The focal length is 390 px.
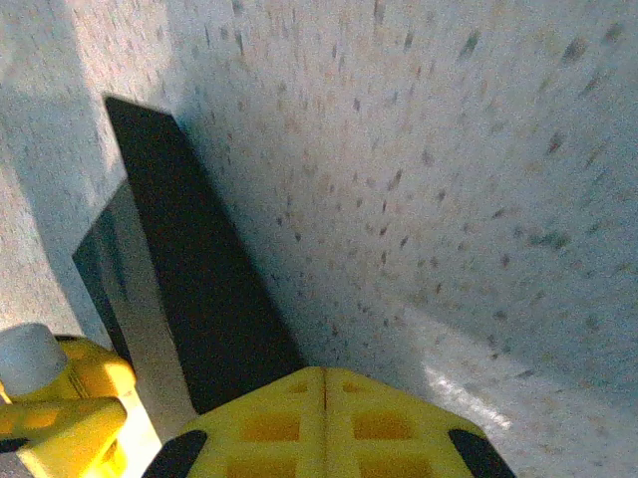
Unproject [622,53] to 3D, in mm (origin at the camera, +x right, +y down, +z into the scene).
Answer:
(57, -36, 72)

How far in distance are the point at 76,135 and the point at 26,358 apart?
10.2cm

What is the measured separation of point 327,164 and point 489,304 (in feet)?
0.187

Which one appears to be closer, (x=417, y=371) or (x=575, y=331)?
(x=575, y=331)

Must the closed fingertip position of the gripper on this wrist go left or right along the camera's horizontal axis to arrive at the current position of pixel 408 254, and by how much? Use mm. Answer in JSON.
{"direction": "right", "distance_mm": 22}

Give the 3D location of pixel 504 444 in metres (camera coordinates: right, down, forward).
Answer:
(0.048, 0.053, 0.101)

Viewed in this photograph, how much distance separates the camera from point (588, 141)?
0.256ft

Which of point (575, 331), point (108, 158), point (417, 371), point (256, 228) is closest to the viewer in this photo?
point (575, 331)

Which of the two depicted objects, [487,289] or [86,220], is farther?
[86,220]

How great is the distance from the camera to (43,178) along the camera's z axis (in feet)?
0.695

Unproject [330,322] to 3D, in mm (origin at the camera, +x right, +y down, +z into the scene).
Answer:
(3, 25, 124)

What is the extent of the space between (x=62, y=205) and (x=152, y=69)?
0.107 metres

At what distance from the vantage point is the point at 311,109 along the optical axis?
0.111 metres

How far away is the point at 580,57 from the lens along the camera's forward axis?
0.249 ft

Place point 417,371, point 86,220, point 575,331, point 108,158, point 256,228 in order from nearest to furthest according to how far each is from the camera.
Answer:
point 575,331 → point 417,371 → point 256,228 → point 108,158 → point 86,220

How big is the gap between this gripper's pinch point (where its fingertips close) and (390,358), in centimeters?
2.9

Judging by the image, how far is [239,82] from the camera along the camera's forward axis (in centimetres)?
12.3

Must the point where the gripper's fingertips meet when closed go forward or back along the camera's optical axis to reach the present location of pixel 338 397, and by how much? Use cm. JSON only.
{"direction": "back", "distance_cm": 1.9}

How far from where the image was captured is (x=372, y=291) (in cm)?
11.3

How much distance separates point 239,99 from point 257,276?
0.059 m

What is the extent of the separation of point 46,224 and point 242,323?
0.170 meters

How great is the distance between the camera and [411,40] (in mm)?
92

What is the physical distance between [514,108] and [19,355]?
0.634 feet

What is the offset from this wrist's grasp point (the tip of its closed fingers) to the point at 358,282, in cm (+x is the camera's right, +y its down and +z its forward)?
(1.0, -2.3, 2.2)

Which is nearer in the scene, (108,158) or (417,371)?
(417,371)

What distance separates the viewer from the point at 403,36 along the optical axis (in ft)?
0.305

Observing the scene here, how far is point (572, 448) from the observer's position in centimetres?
9.3
